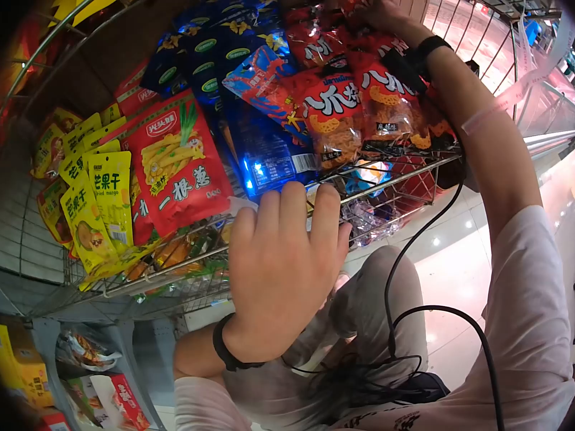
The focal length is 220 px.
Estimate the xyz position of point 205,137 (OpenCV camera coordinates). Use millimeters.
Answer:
(-129, -122, 315)

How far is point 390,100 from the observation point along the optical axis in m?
0.212

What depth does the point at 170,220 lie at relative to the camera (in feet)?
0.952

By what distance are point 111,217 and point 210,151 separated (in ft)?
0.696

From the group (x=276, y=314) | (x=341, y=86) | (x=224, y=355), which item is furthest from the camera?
(x=341, y=86)

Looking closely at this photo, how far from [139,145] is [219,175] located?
0.508 feet

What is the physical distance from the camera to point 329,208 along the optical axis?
16.6cm

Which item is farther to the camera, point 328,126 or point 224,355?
point 328,126

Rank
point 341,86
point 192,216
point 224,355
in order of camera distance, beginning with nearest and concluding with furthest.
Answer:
1. point 224,355
2. point 341,86
3. point 192,216

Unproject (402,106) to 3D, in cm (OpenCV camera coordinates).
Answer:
(14.7, -14.1, 23.3)

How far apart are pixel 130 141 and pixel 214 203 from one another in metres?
0.200

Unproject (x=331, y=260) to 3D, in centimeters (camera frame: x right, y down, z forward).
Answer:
(3.4, 3.4, 16.5)

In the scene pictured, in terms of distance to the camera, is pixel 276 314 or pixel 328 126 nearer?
pixel 276 314

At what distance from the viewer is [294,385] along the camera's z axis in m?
0.394

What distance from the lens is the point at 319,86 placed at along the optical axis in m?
0.255

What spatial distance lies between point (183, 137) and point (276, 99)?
153mm

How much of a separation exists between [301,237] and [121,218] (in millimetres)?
316

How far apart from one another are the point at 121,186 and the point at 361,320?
1.715ft

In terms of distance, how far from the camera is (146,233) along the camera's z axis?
12.10 inches

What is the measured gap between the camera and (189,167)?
11.75 inches

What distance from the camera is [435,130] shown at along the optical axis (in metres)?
0.222

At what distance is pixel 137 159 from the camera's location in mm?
291
